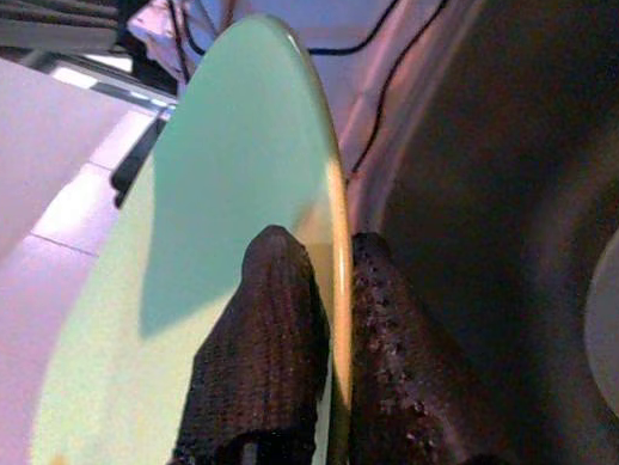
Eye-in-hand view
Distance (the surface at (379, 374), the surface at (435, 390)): 0.3 in
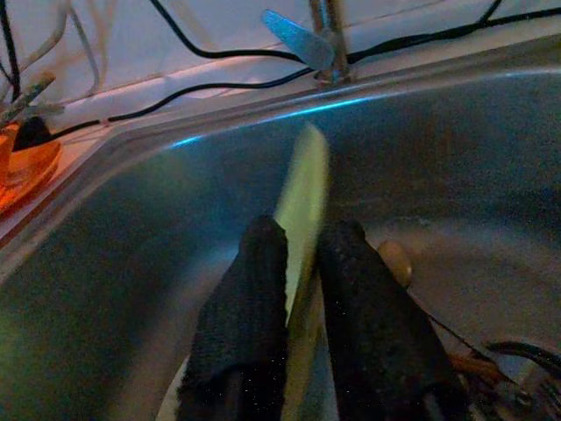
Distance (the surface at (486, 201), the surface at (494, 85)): 3.9 in
